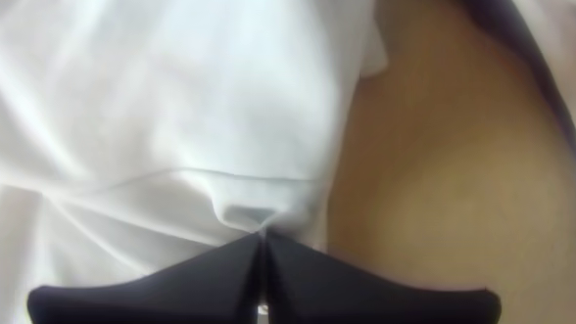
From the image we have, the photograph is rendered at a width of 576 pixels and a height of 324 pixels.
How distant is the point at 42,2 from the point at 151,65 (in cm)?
10.8

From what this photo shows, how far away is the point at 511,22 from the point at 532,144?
5.9 centimetres

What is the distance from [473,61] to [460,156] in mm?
45

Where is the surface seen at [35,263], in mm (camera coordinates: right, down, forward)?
(-143, 60, 146)

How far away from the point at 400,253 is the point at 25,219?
20.0 centimetres

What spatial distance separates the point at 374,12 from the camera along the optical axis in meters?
0.139

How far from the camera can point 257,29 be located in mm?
139

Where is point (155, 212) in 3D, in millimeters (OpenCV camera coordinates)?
(-60, 23, 143)

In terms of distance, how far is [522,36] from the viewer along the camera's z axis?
0.112 meters

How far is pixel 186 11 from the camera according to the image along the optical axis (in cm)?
14.5

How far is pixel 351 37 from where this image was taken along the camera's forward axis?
0.136 metres

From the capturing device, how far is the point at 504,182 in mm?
134

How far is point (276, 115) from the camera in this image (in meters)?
0.141

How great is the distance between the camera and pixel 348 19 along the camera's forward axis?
0.136m

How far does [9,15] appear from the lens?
0.156 m

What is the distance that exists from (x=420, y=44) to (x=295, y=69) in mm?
59

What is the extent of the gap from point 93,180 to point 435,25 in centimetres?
18.1

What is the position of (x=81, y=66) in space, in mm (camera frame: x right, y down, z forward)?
(-110, -51, 150)
